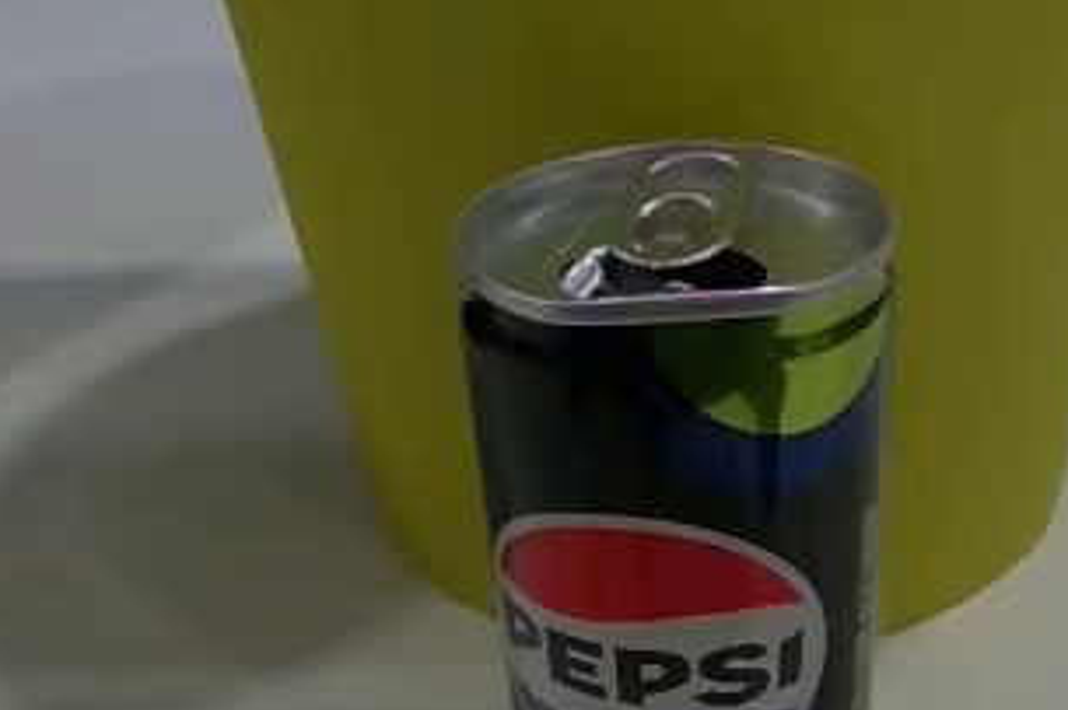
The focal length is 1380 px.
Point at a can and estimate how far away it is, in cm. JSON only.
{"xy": [677, 417], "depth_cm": 14.7}
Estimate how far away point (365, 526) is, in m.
0.300
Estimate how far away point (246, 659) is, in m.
0.265
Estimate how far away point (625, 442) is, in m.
0.149
